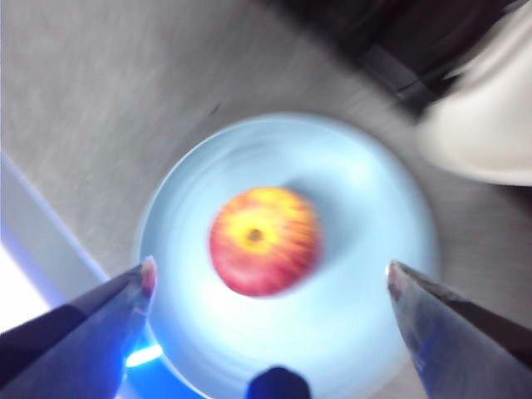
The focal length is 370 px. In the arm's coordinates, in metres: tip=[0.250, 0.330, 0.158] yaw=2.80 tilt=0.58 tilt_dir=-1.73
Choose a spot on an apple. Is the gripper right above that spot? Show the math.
Apple: at (264, 239)
Going straight down, the gripper lands at: (286, 271)
Error right in the image ≈ -0.012 m
Error up in the image ≈ 0.018 m
Image right, in the arm's axes = (cos(yaw), sin(yaw)) = (cos(2.80), sin(2.80)) = (-0.942, 0.335)
Image up, in the arm's axes = (-sin(yaw), cos(yaw)) = (-0.335, -0.942)
Move = error right · image right + error up · image up = -0.012 · (-0.942, 0.335) + 0.018 · (-0.335, -0.942) = (0.005, -0.021) m
Goal = tip + move = (0.250, 0.330) + (0.005, -0.021) = (0.255, 0.309) m
Length of the move = √(0.005² + (-0.021)²) = 0.022 m
Lined up (within 0.02 m)? 0.022 ≥ 0.02, so no
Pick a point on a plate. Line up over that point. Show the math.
Plate: at (366, 209)
Going straight down, the gripper lands at: (286, 271)
Error right in the image ≈ 0.053 m
Error up in the image ≈ 0.045 m
Image right, in the arm's axes = (cos(yaw), sin(yaw)) = (cos(2.80), sin(2.80)) = (-0.942, 0.335)
Image up, in the arm's axes = (-sin(yaw), cos(yaw)) = (-0.335, -0.942)
Move = error right · image right + error up · image up = 0.053 · (-0.942, 0.335) + 0.045 · (-0.335, -0.942) = (-0.065, -0.025) m
Goal = tip + move = (0.250, 0.330) + (-0.065, -0.025) = (0.185, 0.305) m
Length of the move = √((-0.065)² + (-0.025)²) = 0.070 m
Lined up before moving (within 0.02 m)? 0.070 ≥ 0.02, so no
